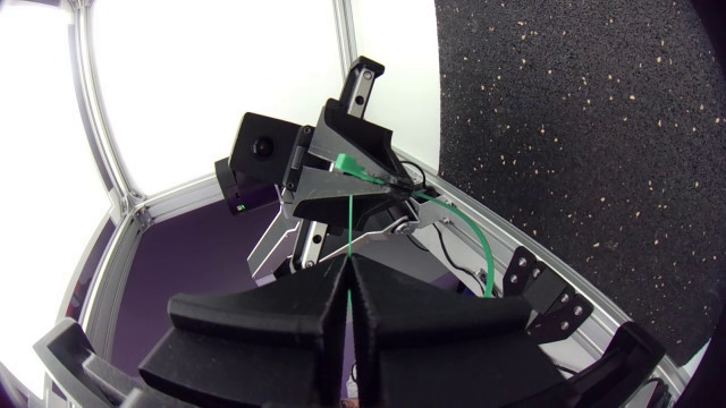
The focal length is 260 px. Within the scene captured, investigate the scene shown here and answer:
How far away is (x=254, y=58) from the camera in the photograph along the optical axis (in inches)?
23.39

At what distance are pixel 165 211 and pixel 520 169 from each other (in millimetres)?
855

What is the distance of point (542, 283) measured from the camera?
0.256 m

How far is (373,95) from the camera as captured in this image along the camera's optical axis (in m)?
0.660

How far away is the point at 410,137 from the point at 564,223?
38.6 cm

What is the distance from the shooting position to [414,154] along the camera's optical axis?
0.573m

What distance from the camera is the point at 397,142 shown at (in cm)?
62.8

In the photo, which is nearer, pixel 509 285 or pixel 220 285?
pixel 509 285

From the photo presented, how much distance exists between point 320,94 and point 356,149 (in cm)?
67.3

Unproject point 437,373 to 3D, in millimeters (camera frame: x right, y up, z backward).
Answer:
(14, -29, -32)

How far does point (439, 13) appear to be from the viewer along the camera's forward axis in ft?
1.072

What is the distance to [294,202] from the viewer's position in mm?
152

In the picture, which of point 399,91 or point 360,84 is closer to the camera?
point 360,84

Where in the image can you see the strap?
[351,227]

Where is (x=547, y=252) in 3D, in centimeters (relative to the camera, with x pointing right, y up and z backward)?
(27.7, -8.7, -28.3)

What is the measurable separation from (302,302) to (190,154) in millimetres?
746

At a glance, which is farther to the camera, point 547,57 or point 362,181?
point 547,57

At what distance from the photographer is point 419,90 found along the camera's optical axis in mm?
479
